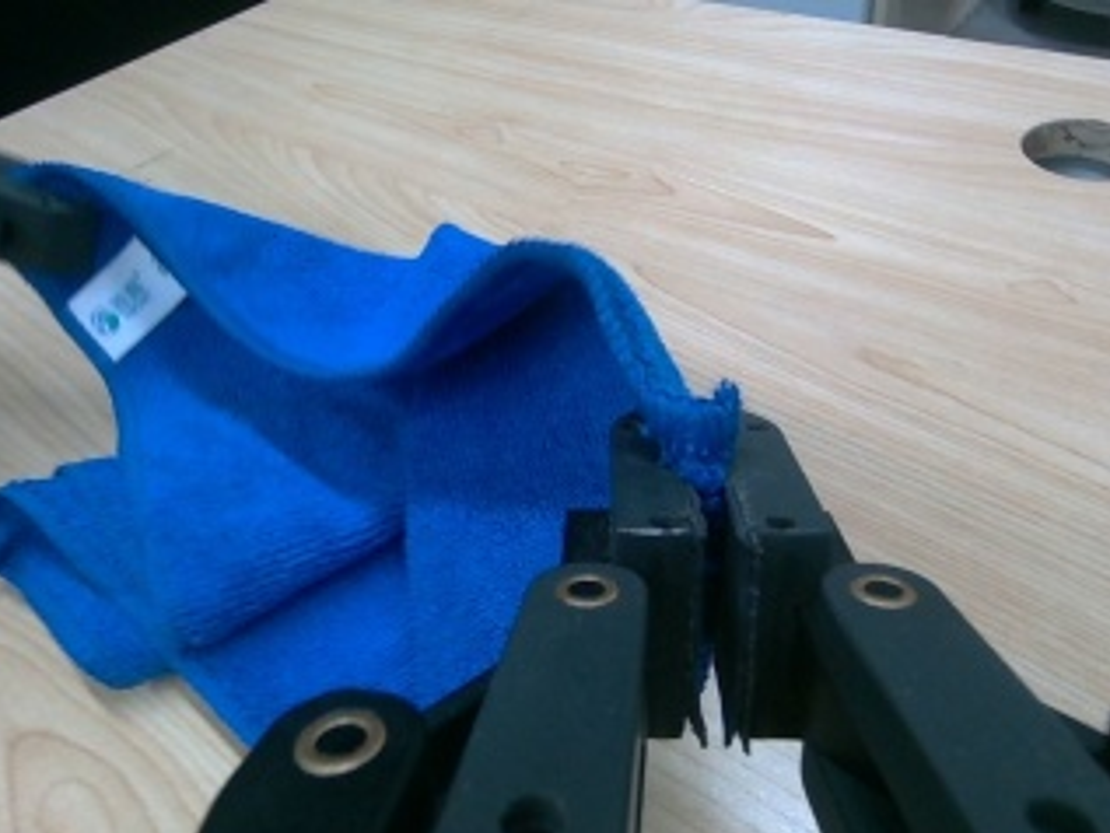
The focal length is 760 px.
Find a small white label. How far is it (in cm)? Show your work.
Position in the image: (131, 299)
Edge pixels: (98, 273), (152, 327)
Span in pixels = sqrt((152 - 98)^2 + (327 - 273)^2) = 76 px
Physical span ≈ 2.2 cm
Depth = focal length * physical span / span in pixels = 760 * 2.2 / 76 = 22.0 cm
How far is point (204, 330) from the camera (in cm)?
22.3
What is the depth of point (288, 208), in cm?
34.8
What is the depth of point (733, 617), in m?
0.080
